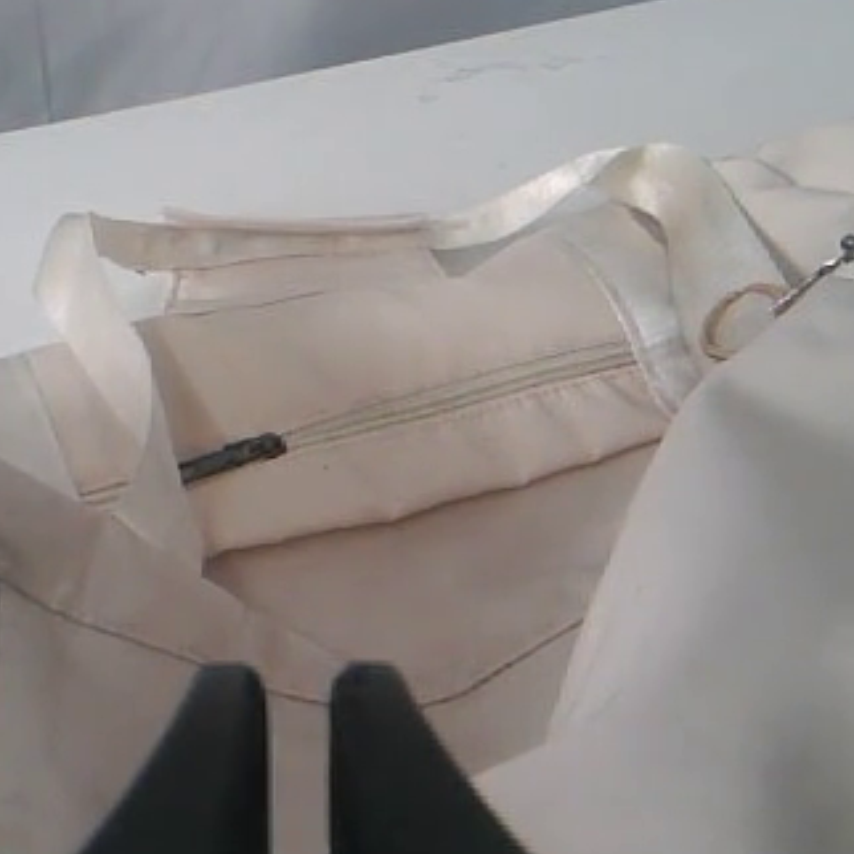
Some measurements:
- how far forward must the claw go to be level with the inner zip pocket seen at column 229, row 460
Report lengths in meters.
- 0.304 meters.
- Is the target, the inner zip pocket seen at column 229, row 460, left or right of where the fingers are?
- Left.
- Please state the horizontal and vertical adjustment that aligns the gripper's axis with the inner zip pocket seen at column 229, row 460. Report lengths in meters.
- Left by 0.019 meters / down by 0.098 meters.
